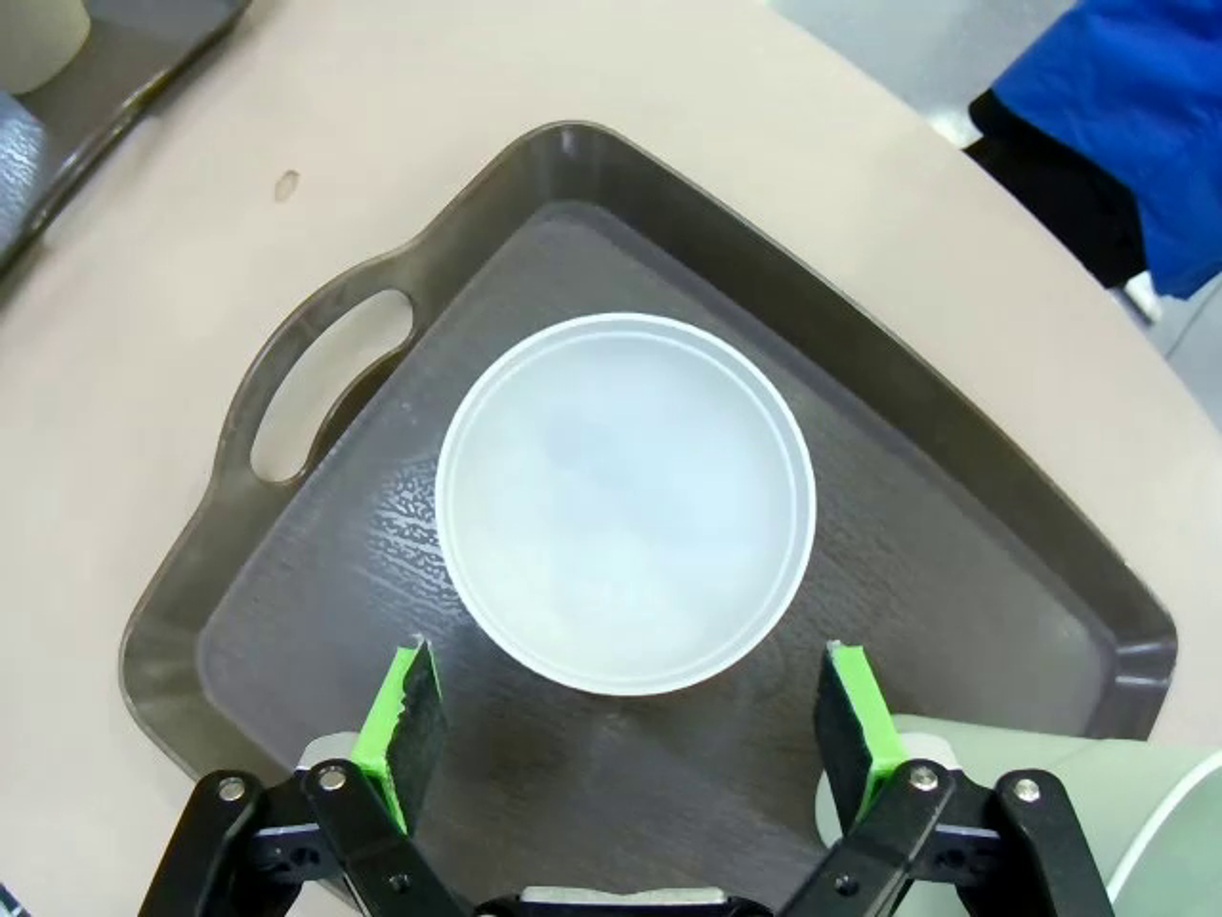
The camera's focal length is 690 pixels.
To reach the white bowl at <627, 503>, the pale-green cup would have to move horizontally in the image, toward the left.
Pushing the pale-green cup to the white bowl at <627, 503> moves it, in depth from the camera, farther
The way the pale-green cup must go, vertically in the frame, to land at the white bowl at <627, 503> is up.
